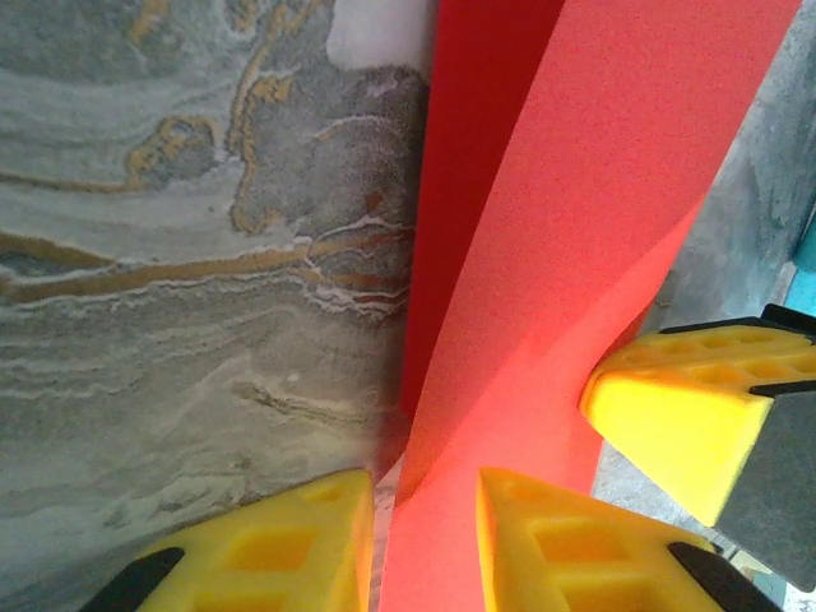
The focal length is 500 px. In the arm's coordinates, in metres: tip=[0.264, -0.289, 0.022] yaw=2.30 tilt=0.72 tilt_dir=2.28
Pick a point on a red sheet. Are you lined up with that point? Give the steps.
Red sheet: at (644, 86)
Where the gripper would land if lowered straight down: (399, 475)
Gap right in the image ≈ 0.063 m
Gap up in the image ≈ 0.068 m
Image right, in the arm's axes = (cos(yaw), sin(yaw)) = (cos(2.30), sin(2.30)) = (-0.666, 0.746)
Image up, in the arm's axes = (-sin(yaw), cos(yaw)) = (-0.746, -0.666)
Move = gap right × image right + gap up × image up = 0.063 × (-0.666, 0.746) + 0.068 × (-0.746, -0.666) = (-0.093, 0.002) m
Goal = tip + move = (0.264, -0.289) + (-0.093, 0.002) = (0.171, -0.287) m
Distance to move = √((-0.093)² + 0.002²) = 0.093 m
Lined up (within 0.02 m)? 0.093 ≥ 0.02, so no
